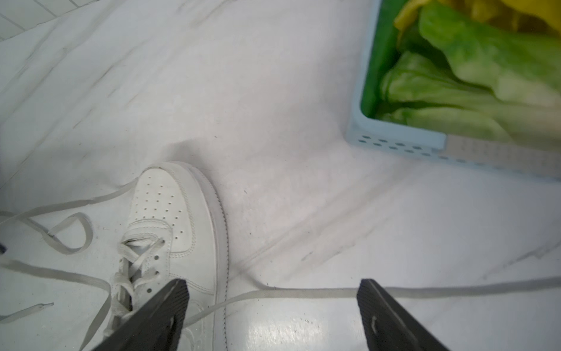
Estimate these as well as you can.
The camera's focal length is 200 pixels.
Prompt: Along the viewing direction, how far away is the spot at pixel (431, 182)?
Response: It's about 21.6 centimeters away.

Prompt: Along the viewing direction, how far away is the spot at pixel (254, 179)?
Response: It's about 24.6 centimeters away.

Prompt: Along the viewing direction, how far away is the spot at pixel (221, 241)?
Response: It's about 22.6 centimeters away.

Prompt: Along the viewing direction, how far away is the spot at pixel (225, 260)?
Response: It's about 22.9 centimeters away.

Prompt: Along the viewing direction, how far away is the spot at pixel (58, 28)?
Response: It's about 33.1 centimeters away.

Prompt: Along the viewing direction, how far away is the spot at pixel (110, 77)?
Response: It's about 30.0 centimeters away.

